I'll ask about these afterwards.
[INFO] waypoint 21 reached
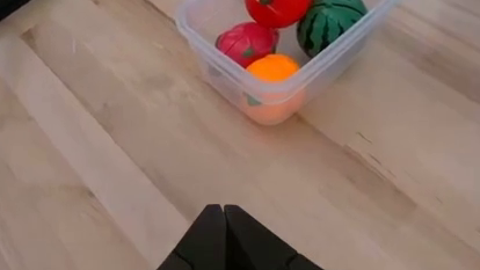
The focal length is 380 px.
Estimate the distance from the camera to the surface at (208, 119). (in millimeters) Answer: about 355 millimeters
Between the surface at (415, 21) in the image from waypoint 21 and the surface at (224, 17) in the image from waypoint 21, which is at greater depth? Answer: the surface at (415, 21) in the image from waypoint 21
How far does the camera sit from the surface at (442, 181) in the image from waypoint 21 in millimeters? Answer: about 317 millimeters
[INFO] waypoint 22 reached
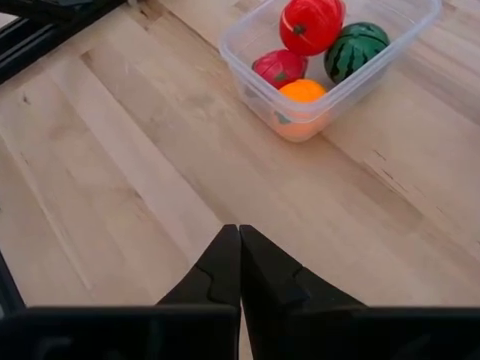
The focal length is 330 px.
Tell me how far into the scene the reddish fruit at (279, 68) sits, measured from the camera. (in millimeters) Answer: about 322 millimeters
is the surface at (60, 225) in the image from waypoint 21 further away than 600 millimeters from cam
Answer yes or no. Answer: no
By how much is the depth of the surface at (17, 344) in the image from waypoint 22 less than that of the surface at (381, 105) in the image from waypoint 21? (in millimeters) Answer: 320 millimeters
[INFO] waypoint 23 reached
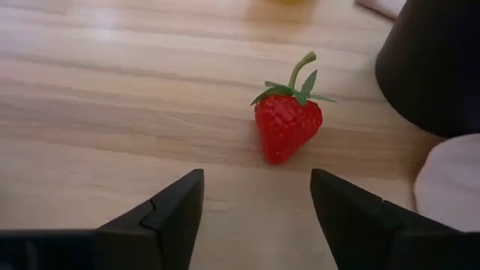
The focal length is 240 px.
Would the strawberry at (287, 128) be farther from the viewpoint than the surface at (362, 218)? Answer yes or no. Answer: yes
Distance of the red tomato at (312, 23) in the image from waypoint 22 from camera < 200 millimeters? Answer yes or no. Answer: no
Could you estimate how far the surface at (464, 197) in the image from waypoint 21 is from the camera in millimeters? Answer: about 310 millimeters
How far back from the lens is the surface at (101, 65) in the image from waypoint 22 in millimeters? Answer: about 414 millimeters
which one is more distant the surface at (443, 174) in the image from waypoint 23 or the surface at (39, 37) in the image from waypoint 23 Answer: the surface at (39, 37) in the image from waypoint 23
